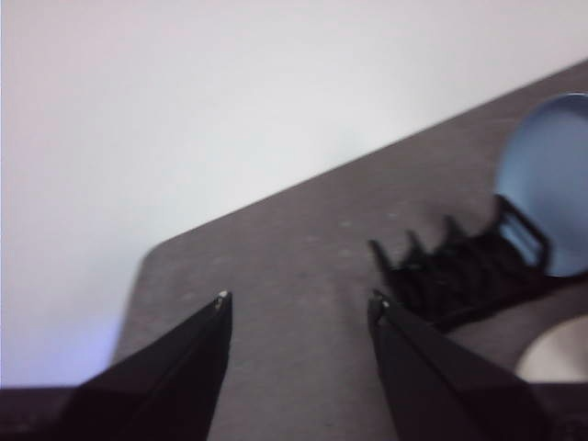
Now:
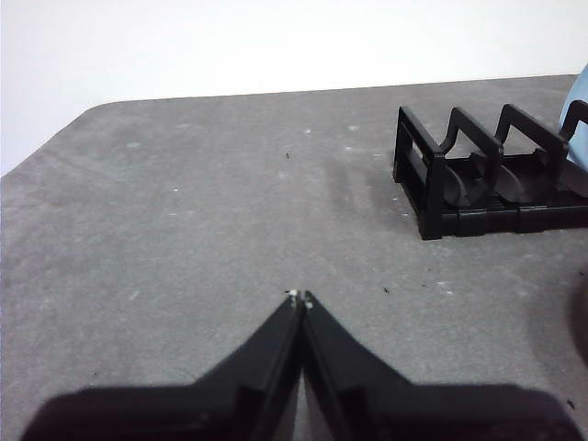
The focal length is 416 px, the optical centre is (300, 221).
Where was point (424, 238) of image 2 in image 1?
hidden
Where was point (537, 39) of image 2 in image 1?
[478, 72]
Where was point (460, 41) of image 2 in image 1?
[411, 100]
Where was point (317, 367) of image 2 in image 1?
on the gripper
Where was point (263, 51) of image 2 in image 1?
[255, 169]
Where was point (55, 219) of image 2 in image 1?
hidden
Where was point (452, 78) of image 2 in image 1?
[416, 128]
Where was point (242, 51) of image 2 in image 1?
[239, 175]
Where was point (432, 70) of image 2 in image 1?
[396, 129]
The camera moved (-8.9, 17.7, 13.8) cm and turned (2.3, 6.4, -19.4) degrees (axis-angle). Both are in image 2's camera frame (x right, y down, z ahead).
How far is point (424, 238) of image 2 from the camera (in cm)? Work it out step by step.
Match in image 1: hidden, so can't triangulate
Depth by eye ~ 35.5 cm
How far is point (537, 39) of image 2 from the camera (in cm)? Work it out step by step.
Match in image 1: (478, 72)
Lens distortion: small
With the camera's turn undone = (478, 72) rotated by (-2.3, -6.4, 19.4) degrees = (458, 152)
Parallax in y = 152 - 39 = 113 px
Pixels from centre = 152 - 221 = -69 px
Depth = (focal length * move down - pixels from centre * move ahead) / parallax = (416 * 17.7 - (-69) * 13.8) / 113 = (7363.2 - (-952.2)) / 113 = 8315.4 / 113 = 73.6 cm
